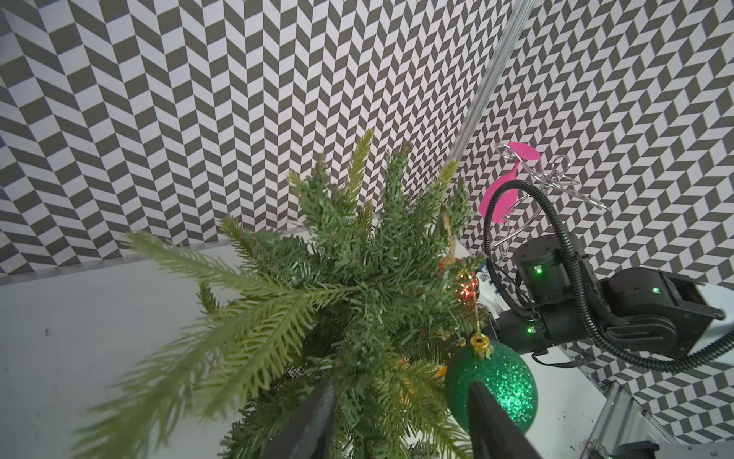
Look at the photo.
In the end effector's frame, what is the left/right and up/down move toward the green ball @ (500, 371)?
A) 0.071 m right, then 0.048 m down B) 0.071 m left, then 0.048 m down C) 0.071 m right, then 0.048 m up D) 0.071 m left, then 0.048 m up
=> A
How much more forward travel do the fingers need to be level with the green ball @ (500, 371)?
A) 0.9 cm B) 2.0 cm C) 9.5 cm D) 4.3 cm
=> D
